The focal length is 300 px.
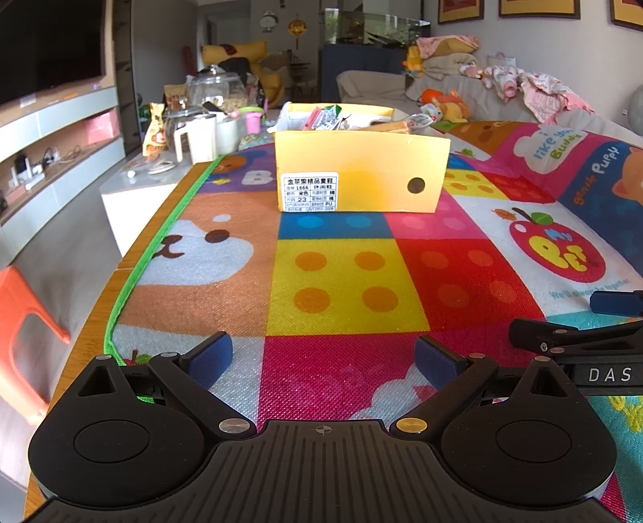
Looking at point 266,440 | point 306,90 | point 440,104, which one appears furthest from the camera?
point 306,90

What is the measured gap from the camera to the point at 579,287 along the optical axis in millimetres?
193

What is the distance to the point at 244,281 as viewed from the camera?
0.642 ft

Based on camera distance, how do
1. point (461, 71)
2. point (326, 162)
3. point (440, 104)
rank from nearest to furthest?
1. point (326, 162)
2. point (440, 104)
3. point (461, 71)

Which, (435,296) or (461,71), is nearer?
(435,296)

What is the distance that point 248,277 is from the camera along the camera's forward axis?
199mm

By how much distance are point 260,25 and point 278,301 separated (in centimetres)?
631.8

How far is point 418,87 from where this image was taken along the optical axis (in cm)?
192.0

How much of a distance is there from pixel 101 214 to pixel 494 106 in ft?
7.42

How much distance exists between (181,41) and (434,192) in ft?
16.62

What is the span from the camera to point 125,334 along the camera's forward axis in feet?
0.49

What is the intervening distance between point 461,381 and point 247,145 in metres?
0.79

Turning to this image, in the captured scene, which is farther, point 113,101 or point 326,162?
point 113,101

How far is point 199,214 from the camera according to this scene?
272mm

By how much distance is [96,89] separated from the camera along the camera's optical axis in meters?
1.78

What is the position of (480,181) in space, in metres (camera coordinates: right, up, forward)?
(0.223, 0.119, 0.372)

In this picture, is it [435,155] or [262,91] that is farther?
[262,91]

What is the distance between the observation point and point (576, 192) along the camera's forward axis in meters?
0.30

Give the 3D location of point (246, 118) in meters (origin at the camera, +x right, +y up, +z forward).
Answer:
(-0.267, 0.525, 0.956)

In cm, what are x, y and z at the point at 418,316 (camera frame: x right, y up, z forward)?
(5.8, -3.0, 17.4)

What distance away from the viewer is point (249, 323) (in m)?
0.17

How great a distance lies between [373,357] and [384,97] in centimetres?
232.9

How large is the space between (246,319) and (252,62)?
297.2 centimetres
